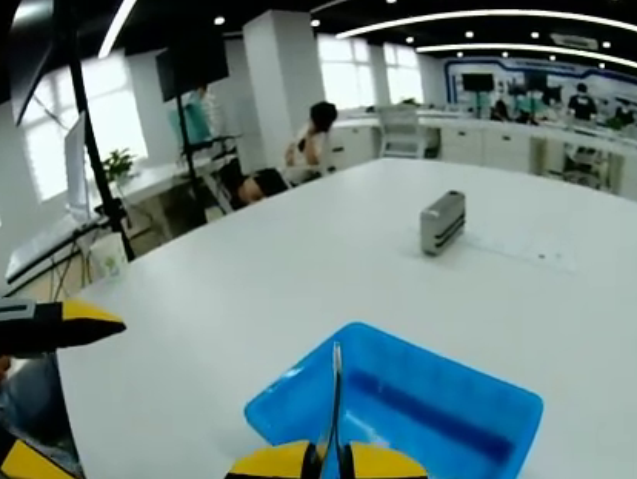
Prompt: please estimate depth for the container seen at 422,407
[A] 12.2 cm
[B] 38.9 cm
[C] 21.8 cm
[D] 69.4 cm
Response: C

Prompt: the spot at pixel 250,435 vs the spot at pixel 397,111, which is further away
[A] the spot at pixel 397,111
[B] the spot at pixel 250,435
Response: A

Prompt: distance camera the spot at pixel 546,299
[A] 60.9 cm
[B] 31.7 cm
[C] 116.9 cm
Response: B

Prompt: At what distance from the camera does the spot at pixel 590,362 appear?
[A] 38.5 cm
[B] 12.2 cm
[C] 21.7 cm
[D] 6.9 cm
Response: C

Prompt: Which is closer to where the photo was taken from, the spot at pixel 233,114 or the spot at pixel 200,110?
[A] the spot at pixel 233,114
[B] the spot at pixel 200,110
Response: B

